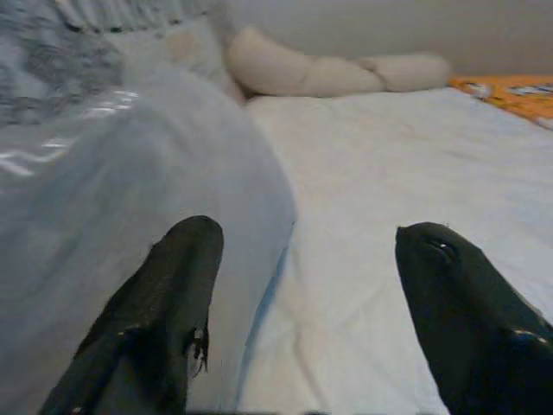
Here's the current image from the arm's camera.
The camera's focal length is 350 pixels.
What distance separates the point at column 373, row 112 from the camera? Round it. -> ~91 centimeters.
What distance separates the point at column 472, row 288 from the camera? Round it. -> ~7 centimeters.
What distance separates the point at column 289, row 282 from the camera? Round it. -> ~38 centimeters.
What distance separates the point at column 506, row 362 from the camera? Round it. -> ~6 centimeters.
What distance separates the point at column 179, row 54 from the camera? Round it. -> ~65 centimeters.
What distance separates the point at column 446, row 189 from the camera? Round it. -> ~55 centimeters.
